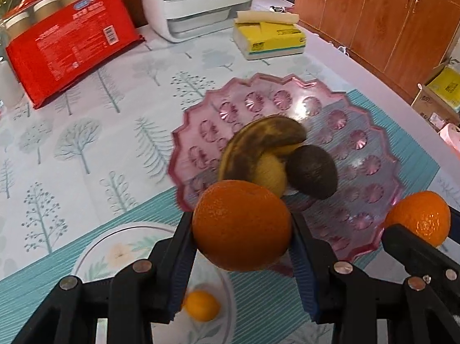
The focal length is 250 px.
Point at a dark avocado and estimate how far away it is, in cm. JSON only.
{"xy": [312, 174], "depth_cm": 26.5}
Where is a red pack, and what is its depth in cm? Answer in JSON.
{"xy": [73, 40], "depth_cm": 39.5}
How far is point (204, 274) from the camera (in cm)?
25.9
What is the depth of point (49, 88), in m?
0.394
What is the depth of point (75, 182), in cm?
31.7
